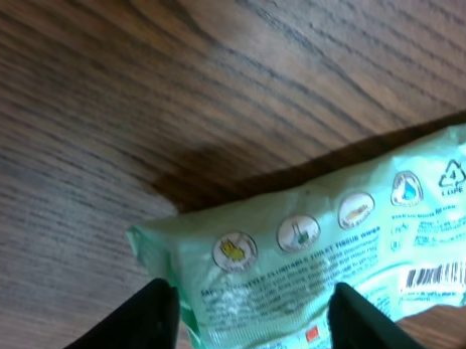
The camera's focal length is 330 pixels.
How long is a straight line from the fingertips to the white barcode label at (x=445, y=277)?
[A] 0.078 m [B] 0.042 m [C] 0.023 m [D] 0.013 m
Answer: A
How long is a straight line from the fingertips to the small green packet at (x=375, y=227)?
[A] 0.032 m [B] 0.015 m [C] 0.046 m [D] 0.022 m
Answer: C
